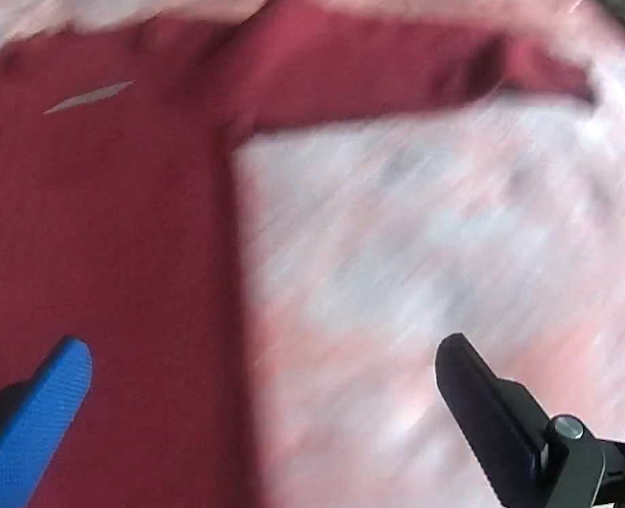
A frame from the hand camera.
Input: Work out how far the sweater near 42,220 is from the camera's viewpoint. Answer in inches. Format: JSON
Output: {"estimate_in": 11.2}
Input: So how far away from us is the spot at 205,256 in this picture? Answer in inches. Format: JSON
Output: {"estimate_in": 10.7}
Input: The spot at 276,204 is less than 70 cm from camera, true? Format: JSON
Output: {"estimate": true}
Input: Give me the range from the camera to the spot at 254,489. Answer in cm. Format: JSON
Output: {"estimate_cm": 21.9}
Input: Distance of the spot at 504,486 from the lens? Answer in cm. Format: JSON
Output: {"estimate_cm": 7.6}
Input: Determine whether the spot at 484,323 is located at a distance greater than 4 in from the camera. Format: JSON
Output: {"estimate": true}
